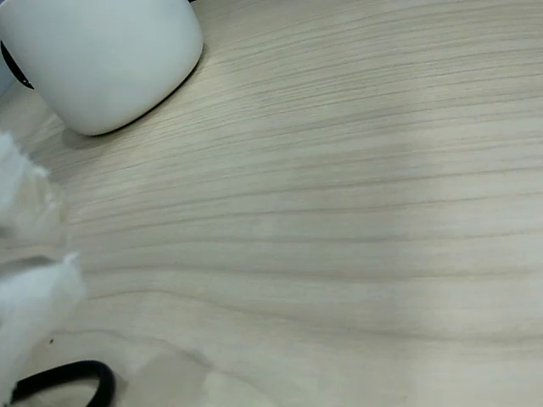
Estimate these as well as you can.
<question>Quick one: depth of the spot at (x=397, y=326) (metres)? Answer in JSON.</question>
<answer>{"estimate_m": 0.091}</answer>
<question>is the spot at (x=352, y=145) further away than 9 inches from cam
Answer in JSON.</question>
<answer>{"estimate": false}</answer>
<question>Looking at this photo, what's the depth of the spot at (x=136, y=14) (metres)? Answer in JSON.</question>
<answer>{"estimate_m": 0.177}</answer>
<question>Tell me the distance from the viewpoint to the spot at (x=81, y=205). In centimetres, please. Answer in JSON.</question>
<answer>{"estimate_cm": 18.0}</answer>
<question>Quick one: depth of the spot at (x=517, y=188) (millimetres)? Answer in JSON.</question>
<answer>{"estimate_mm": 100}</answer>
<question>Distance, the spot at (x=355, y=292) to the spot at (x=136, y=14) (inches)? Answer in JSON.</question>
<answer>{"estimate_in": 5.7}</answer>
